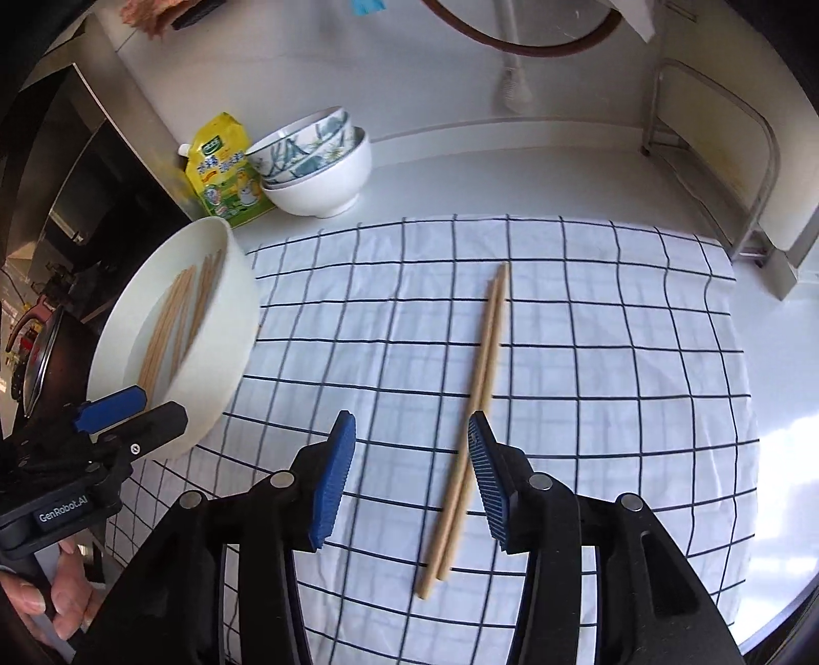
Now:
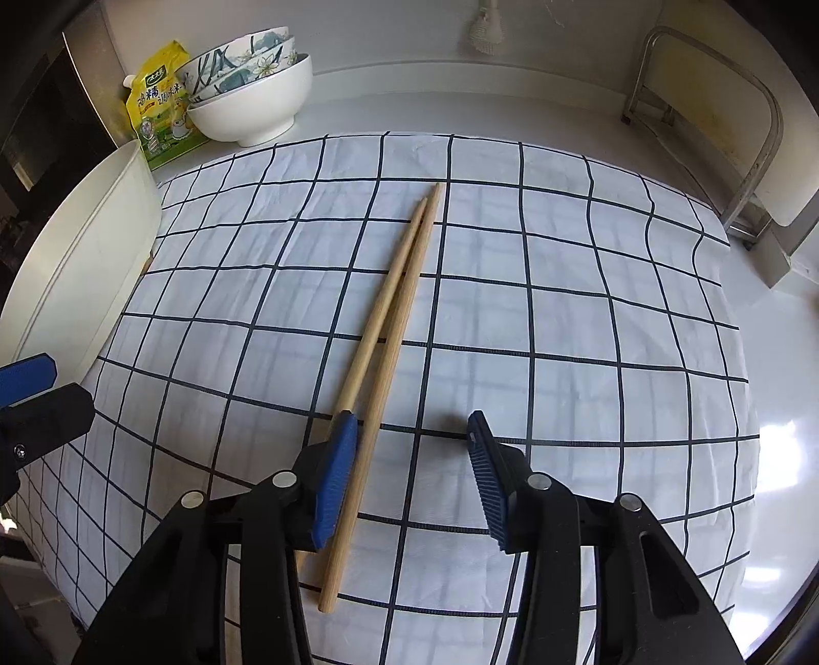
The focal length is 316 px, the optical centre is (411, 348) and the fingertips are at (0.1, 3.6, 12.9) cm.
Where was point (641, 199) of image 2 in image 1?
[659, 256]
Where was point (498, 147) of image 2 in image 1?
[545, 227]
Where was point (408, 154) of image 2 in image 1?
[476, 238]
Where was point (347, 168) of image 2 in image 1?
[428, 250]
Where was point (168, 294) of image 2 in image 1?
[289, 361]
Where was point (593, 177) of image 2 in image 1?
[620, 244]
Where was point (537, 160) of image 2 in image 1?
[576, 236]
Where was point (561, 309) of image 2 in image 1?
[598, 363]
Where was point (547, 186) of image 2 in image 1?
[585, 257]
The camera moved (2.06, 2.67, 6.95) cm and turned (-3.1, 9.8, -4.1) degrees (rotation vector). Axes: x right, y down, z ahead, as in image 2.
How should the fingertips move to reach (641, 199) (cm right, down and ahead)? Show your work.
In image 1: (659, 256)
Lens distortion: too large to triangulate
Estimated depth ≈ 15.2 cm
Right of the camera ≈ 15.5 cm
Down from the camera ≈ -10.0 cm
Offset = (right, down, depth) - fingertips = (15.5, -10.0, 15.2) - (0.1, 3.6, 12.9) = (15.4, -13.6, 2.3) cm
Between the fingers? no
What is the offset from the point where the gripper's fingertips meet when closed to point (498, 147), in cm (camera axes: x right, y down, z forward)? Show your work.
In image 1: (545, 227)
Lens distortion: too large to triangulate
Estimated depth ≈ 17.0 cm
Right of the camera ≈ 5.7 cm
Down from the camera ≈ -13.2 cm
Offset = (right, down, depth) - fingertips = (5.7, -13.2, 17.0) - (0.1, 3.6, 12.9) = (5.6, -16.8, 4.1) cm
Between the fingers? no
